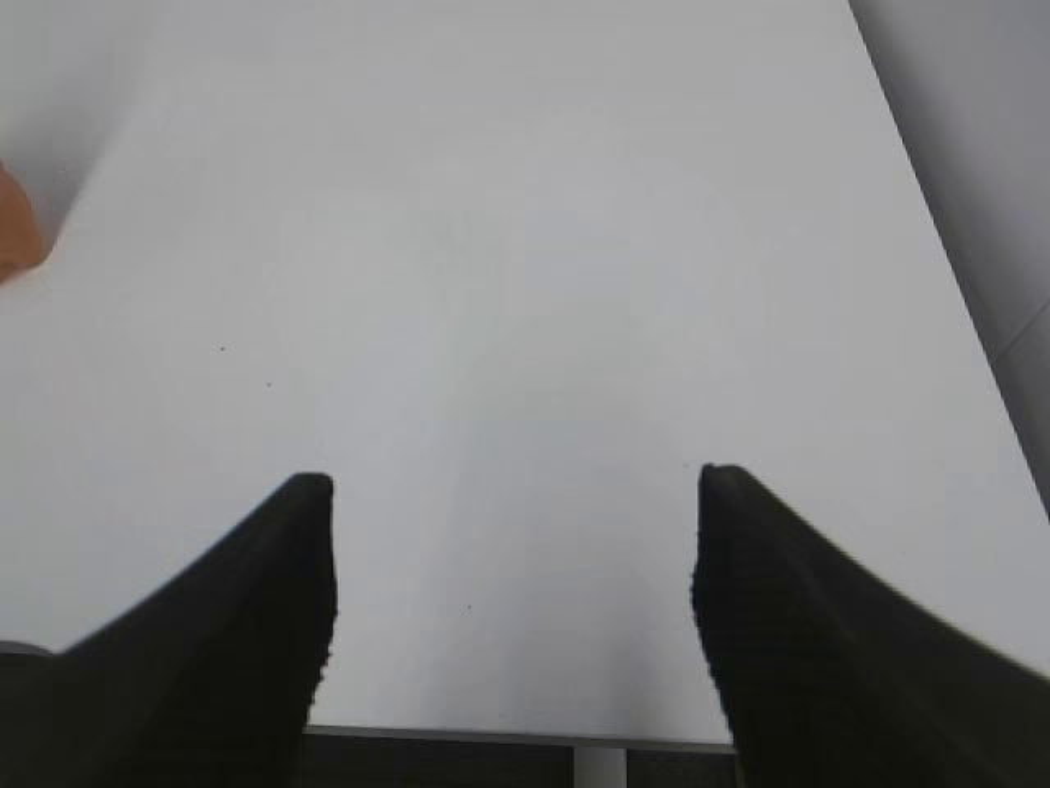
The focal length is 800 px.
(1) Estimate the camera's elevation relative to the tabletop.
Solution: About 32.7 cm.
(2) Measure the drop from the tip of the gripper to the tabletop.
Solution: About 21.4 cm.
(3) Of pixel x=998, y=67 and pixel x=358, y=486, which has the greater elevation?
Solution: Pixel x=998, y=67.
